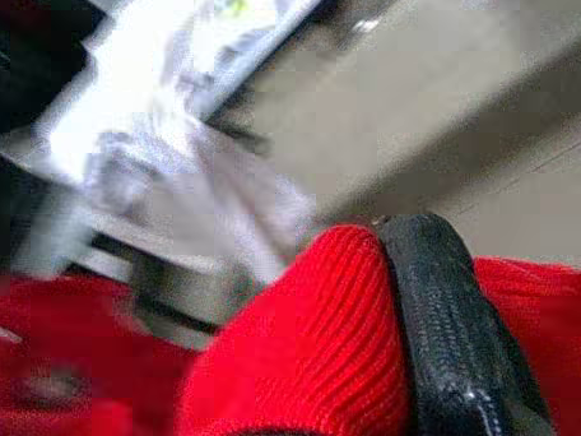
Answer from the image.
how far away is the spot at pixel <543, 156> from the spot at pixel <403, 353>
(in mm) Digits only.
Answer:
1124
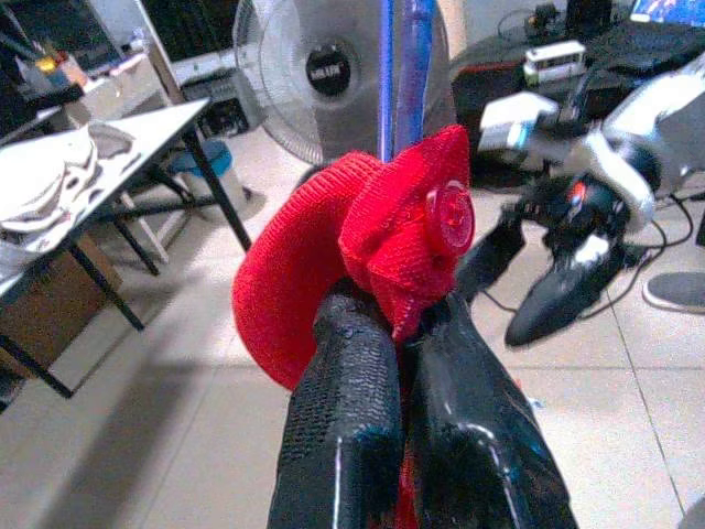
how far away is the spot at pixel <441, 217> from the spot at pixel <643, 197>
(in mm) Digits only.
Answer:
235
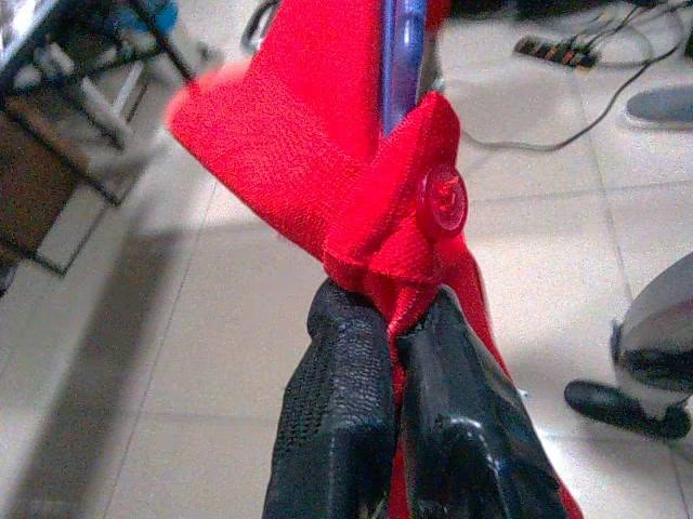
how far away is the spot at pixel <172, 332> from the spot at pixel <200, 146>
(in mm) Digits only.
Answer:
1109
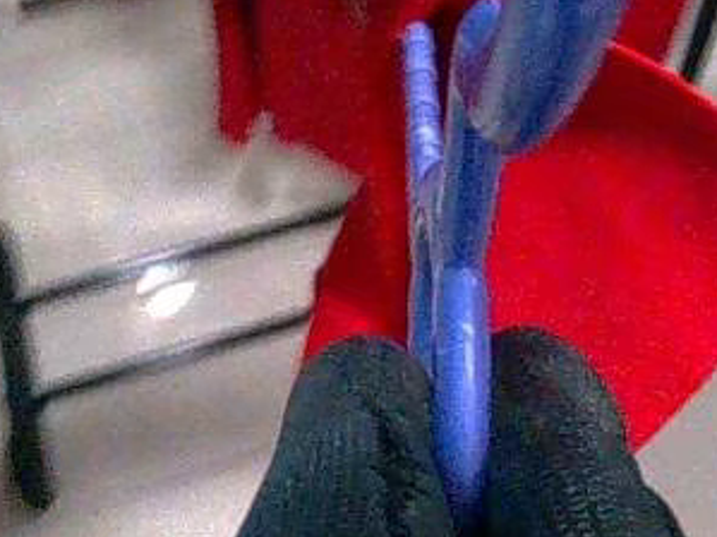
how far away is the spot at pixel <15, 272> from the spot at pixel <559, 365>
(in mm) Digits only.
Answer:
1129
